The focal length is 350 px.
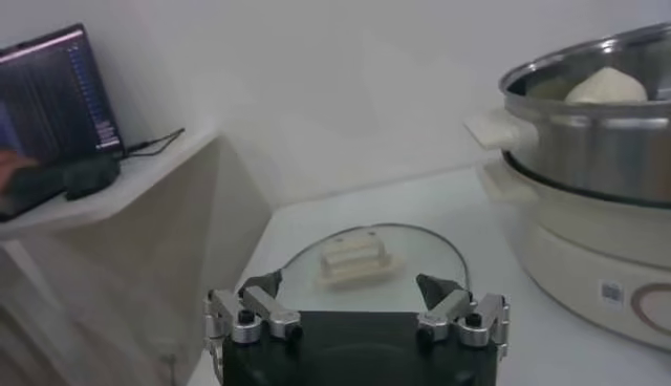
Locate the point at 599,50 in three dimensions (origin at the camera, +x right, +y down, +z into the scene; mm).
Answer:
(301, -164, 391)

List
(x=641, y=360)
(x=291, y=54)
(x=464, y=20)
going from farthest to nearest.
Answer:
(x=291, y=54), (x=464, y=20), (x=641, y=360)

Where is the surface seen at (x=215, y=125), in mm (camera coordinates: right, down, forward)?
(-250, -142, 706)

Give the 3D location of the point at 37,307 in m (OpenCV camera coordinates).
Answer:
(-0.730, 0.275, 0.831)

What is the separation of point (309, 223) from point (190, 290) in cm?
47.3

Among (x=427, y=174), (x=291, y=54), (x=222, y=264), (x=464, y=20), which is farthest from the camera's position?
(x=222, y=264)

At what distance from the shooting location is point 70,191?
482 mm

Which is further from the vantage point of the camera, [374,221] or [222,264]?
[222,264]

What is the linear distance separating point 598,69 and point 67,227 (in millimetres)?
670

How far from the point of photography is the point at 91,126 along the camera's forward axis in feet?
2.164

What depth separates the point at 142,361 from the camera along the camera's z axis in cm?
107.6

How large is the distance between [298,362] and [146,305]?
3.336ft

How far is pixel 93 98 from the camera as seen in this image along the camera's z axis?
2.101 feet

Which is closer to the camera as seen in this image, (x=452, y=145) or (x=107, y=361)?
(x=452, y=145)

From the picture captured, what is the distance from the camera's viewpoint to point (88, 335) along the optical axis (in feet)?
3.419

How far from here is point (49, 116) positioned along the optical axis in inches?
26.00

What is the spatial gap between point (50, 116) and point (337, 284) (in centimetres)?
64.5

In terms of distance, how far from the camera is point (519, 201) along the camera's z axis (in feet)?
1.066

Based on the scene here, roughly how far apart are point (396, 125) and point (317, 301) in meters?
0.375

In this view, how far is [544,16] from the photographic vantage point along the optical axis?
55.6cm

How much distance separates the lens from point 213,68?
656 mm

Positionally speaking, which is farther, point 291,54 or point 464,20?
point 291,54

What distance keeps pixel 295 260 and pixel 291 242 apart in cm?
7.0
